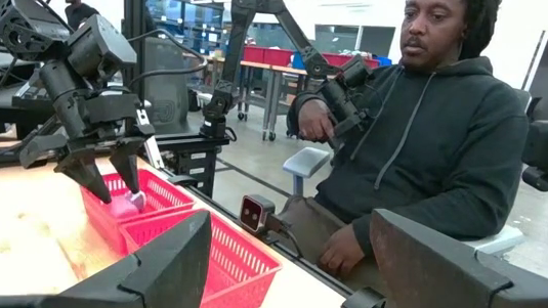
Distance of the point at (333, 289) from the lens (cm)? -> Its depth is about 40.0 centimetres.
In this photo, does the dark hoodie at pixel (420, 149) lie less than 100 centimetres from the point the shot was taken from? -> yes
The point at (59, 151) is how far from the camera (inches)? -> It's 15.0 inches away.
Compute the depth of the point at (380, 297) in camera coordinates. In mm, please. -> About 386 millimetres from the camera.
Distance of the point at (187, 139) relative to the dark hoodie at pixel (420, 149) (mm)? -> 564 millimetres
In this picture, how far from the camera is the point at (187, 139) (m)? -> Around 0.880 metres.
